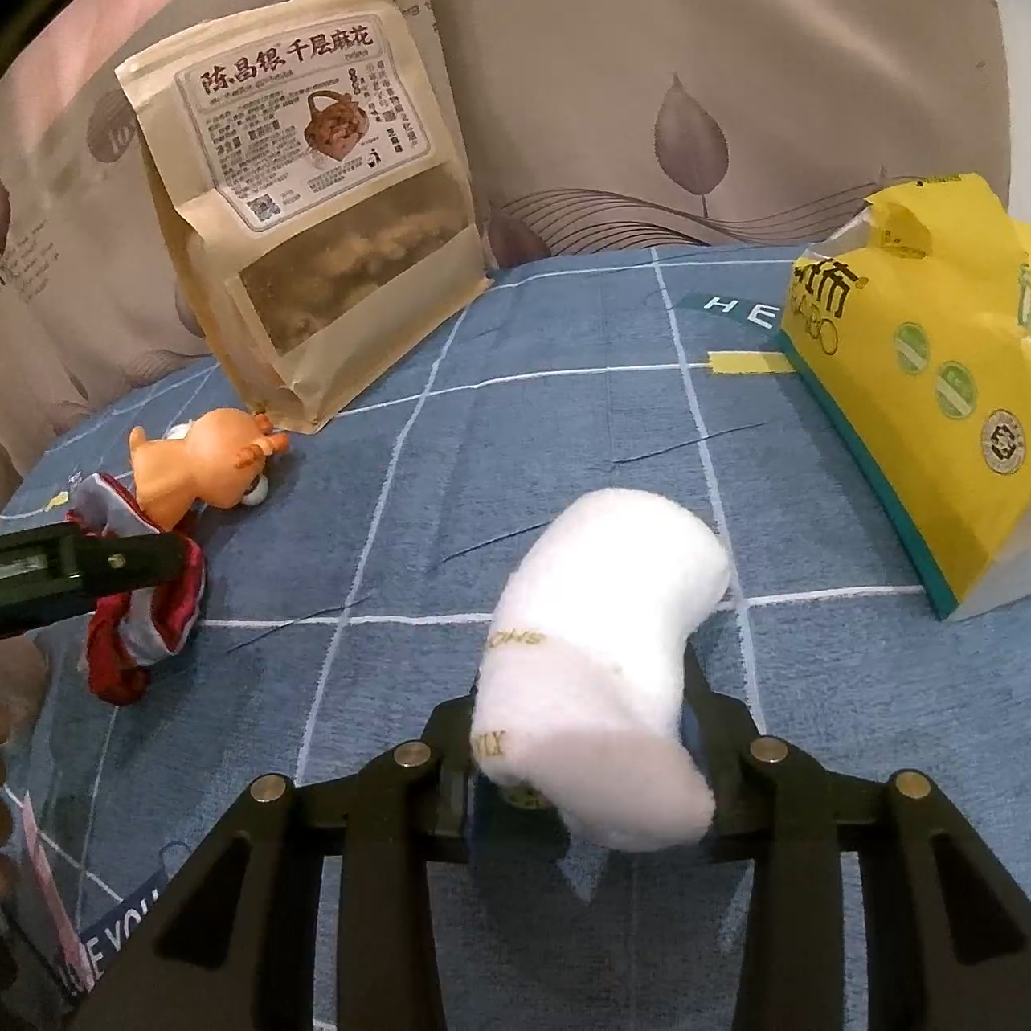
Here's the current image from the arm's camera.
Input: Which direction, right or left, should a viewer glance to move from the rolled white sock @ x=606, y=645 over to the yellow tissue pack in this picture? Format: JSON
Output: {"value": "right"}
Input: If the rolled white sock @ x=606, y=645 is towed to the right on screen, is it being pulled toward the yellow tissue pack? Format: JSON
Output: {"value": "yes"}
